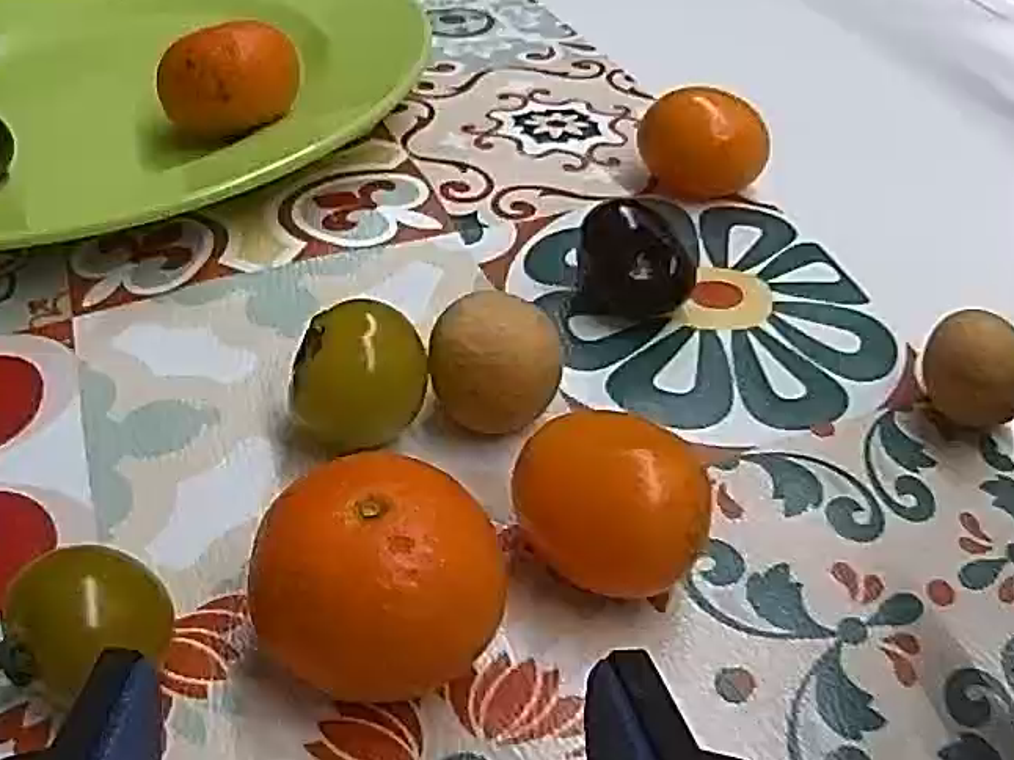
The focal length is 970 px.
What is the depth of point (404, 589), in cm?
13.3
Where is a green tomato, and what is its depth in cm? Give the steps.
Pixel: (361, 374)
Endpoints: (291, 378), (427, 378)
Size in the image = 427 − 291 = 136 px
True size ≈ 2.5 cm
Depth = focal length × true size / size in the image = 970 × 2.5 / 136 = 17.8 cm
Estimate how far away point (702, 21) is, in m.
0.350
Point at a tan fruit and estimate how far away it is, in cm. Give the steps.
Pixel: (493, 361)
Endpoints: (496, 289), (496, 438)
Size in the image = 438 − 289 = 149 px
True size ≈ 2.9 cm
Depth = focal length × true size / size in the image = 970 × 2.9 / 149 = 18.9 cm
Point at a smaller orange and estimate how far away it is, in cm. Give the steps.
Pixel: (612, 501)
Endpoints: (510, 486), (710, 526)
Size in the image = √((710 − 510)² + (526 − 486)²) = 204 px
True size ≈ 3.4 cm
Depth = focal length × true size / size in the image = 970 × 3.4 / 204 = 16.2 cm
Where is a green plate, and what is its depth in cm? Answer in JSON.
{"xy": [68, 47], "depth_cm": 33.1}
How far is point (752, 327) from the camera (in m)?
0.212
